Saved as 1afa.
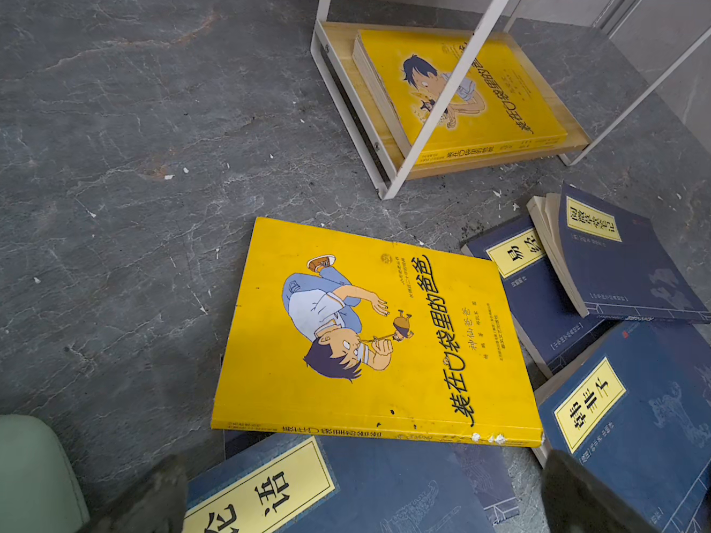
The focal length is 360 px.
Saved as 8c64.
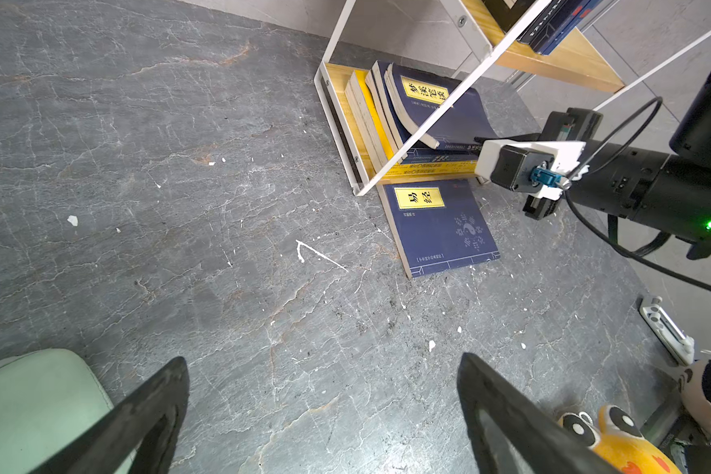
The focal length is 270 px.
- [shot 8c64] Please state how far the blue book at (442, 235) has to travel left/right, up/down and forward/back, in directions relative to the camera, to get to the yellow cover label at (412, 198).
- Left: 4.2 centimeters, up: 5.0 centimeters, forward: 0.3 centimeters
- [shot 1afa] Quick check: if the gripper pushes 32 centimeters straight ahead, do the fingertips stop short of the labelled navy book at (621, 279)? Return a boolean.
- False
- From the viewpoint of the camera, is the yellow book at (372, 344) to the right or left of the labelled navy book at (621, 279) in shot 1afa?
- Left
